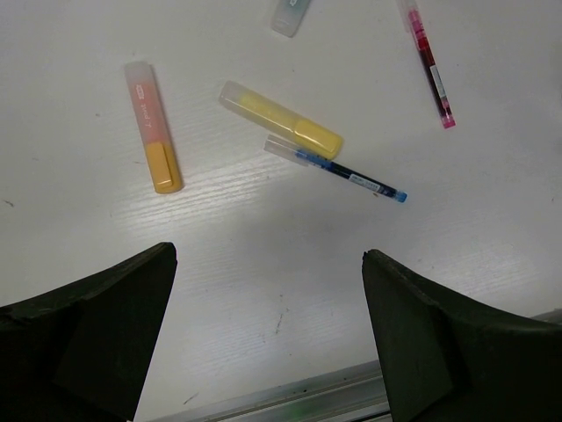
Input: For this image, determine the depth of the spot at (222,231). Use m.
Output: 0.326 m.
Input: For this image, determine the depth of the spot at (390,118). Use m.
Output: 0.323 m.
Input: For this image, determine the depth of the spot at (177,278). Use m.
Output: 0.328 m.
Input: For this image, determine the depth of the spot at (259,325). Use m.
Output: 0.334 m.
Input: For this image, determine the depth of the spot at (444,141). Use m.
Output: 0.326 m.
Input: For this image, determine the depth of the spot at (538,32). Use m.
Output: 0.322 m.
